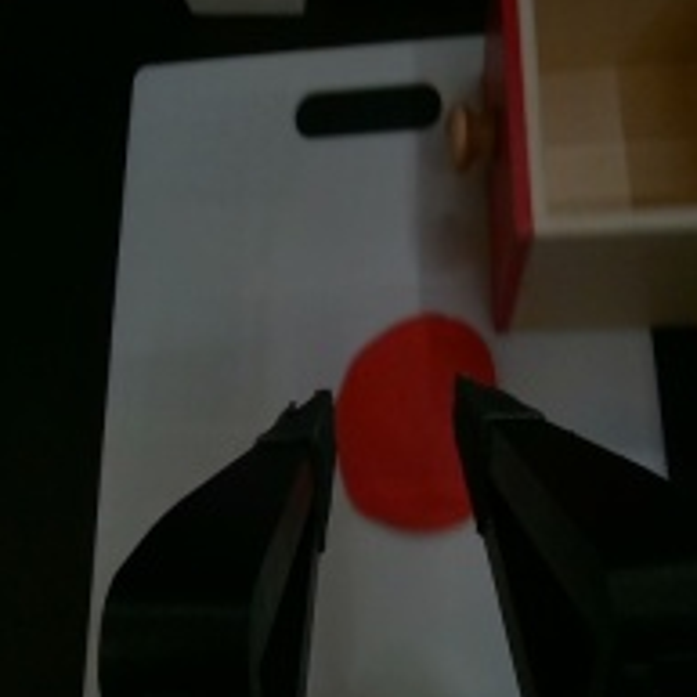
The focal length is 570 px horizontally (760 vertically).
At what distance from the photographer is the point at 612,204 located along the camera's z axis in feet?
0.909

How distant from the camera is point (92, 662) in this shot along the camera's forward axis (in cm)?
26.8

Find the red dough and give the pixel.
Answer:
(420, 431)

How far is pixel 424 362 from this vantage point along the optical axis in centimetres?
27.5

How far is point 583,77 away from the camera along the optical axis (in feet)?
0.969

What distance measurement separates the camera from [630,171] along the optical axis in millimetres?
280

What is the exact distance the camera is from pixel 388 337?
280 millimetres

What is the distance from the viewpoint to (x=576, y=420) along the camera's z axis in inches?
10.34

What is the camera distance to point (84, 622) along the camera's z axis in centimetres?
27.2
